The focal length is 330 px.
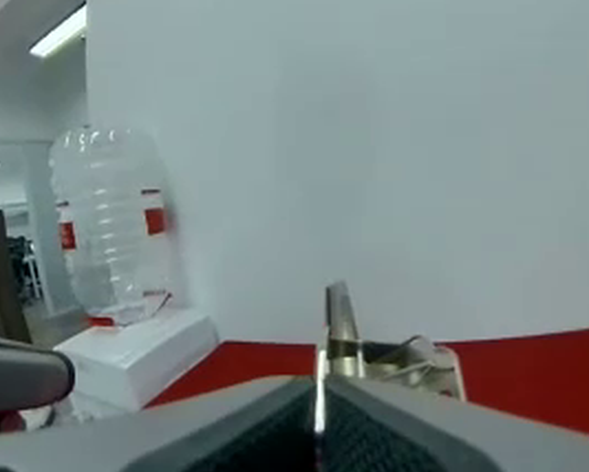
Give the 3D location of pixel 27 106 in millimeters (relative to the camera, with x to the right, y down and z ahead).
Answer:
(-3344, -1545, 3357)

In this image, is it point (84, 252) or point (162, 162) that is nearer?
point (84, 252)

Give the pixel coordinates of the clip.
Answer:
(336, 325)

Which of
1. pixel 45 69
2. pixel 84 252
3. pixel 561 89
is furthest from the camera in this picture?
pixel 45 69

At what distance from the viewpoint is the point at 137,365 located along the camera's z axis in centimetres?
60.9

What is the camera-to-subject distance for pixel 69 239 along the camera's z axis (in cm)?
63.7

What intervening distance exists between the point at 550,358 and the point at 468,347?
0.522ft

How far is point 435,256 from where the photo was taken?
62.9 centimetres

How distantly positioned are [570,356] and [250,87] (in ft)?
2.79

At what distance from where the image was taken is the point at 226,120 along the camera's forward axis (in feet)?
2.43

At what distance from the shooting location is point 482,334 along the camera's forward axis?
619 millimetres

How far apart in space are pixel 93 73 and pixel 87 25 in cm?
18.9

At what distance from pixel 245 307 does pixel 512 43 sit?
0.82 metres

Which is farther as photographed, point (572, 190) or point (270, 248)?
point (270, 248)

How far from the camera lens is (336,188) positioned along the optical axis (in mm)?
678

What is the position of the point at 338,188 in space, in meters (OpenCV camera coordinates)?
(0.091, -0.098, 0.675)

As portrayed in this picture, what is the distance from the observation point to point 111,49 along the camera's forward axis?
0.84m

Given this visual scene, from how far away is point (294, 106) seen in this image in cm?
67.8
